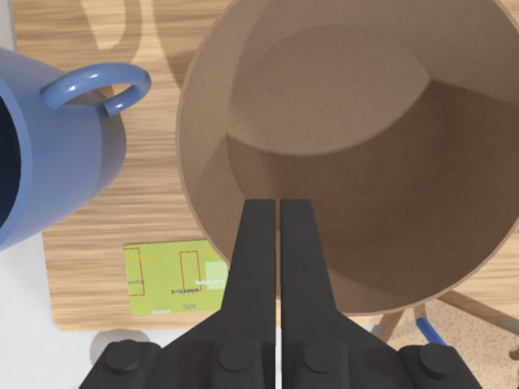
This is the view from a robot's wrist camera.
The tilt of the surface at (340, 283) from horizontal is 81 deg.
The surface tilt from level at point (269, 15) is 78 deg.
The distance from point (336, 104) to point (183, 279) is 0.164 meters.
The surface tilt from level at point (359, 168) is 0 deg.
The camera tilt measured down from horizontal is 80 deg.
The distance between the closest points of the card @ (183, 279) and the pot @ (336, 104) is 0.023 meters.
